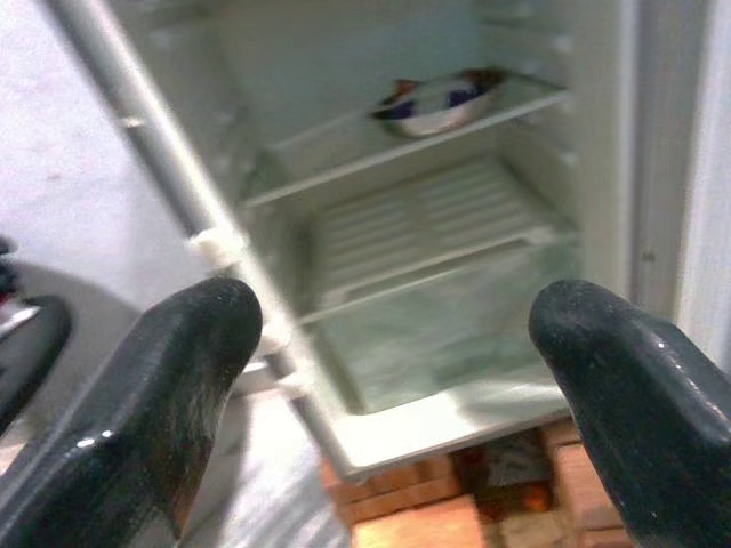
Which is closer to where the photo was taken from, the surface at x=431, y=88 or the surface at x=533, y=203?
surface at x=431, y=88
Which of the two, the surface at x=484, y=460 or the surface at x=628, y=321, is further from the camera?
surface at x=484, y=460
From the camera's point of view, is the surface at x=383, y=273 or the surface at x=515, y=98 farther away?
surface at x=383, y=273
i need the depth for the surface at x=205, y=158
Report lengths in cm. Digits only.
48.5
